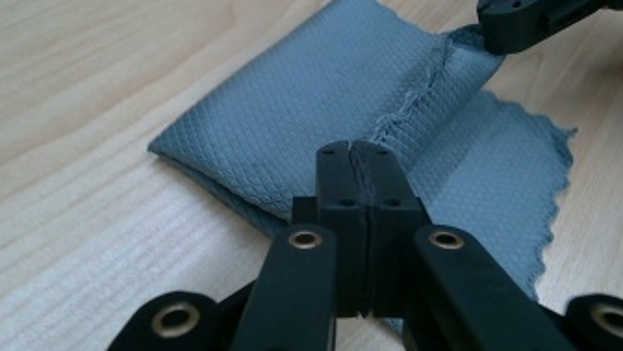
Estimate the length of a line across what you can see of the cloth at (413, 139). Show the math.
Physical span ≈ 14.5 cm
Endpoints: (220, 85), (566, 183)
Span in pixels = √((566 - 220)² + (183 - 85)²) = 360 px
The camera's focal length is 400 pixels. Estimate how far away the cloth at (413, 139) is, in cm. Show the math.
Depth = focal length · physical span / span in pixels = 400 · 14.5 / 360 = 16.1 cm
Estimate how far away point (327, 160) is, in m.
0.10
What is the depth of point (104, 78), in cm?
16.4
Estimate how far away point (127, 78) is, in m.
0.17
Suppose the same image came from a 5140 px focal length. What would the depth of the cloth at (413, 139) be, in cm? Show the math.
Depth = focal length · physical span / span in pixels = 5140 · 14.5 / 360 = 207.0 cm
